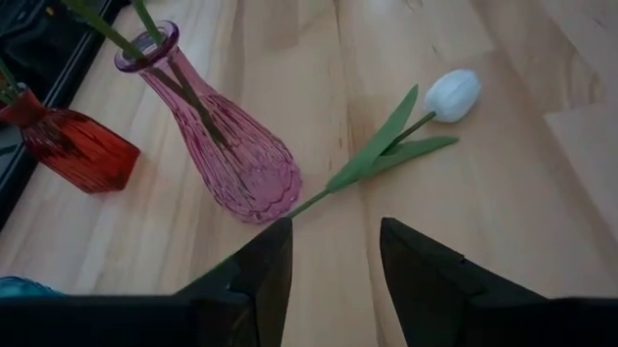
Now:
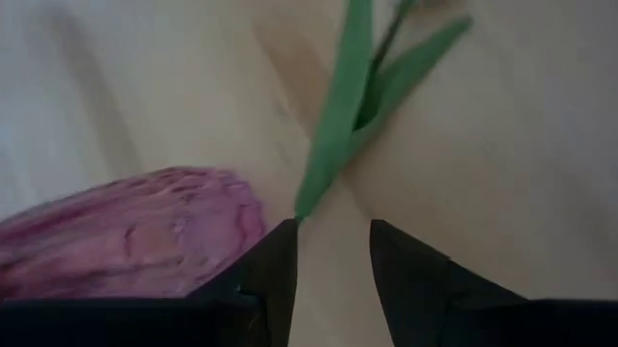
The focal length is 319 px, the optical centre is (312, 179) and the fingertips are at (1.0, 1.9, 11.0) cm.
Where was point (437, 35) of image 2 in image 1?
[438, 139]
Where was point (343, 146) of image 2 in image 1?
[370, 163]
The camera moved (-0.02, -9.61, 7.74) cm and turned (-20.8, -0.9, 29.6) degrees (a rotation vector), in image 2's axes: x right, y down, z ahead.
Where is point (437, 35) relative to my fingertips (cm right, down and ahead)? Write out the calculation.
Same point in image 1: (438, 139)
Lens distortion: small
Corrected for the turn = (438, 139) rotated by (20.8, 0.9, -29.6) degrees = (389, -58)
Parallax in y = -58 - 35 = -93 px
Pixels from centre = -58 - 179 = -237 px
Depth = (focal length * move down - pixels from centre * move ahead) / parallax = (319 * (-9.61) - (-237) * 7.74) / (-93) = (-3065.59 - (-1834.38)) / (-93) = -1231.21 / (-93) = 13.2 cm
Right of the camera = (x - centre x) * depth / focal length = (437 - 312) * 13.2 / 319 = 5.2 cm
Down from the camera = (y - centre y) * depth / focal length = (35 - 179) * 13.2 / 319 = -6.0 cm
From the fingertips = (right, down, depth) - fingertips = (5.2, -6.0, 13.2) - (1.0, 1.9, 11.0) = (4.2, -7.9, 2.2) cm
Would the fingertips close on that exact spot? no
